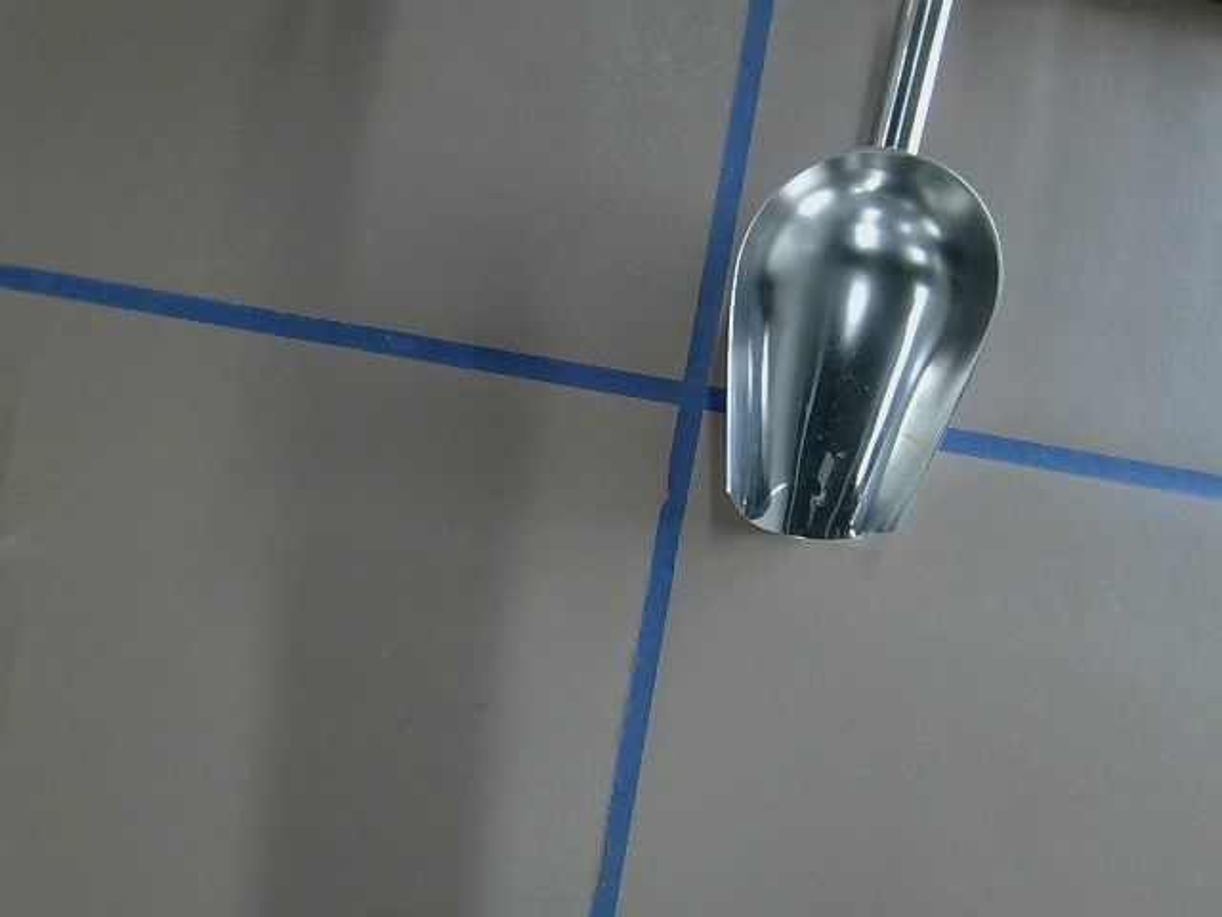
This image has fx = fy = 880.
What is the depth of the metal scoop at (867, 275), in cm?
32.2
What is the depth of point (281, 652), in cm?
35.5
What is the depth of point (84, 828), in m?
0.353
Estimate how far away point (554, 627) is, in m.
0.358
